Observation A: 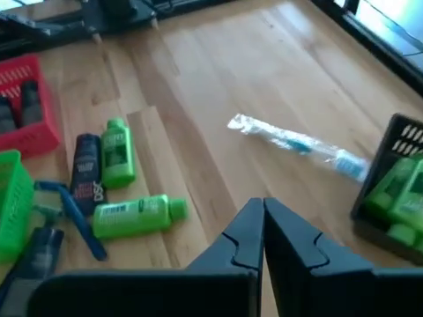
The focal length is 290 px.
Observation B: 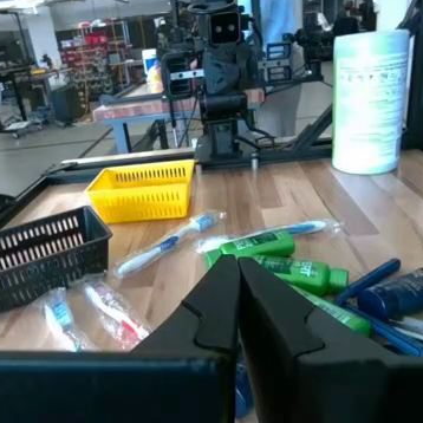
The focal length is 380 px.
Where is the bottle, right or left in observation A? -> Left
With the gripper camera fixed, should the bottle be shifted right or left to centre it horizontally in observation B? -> Left
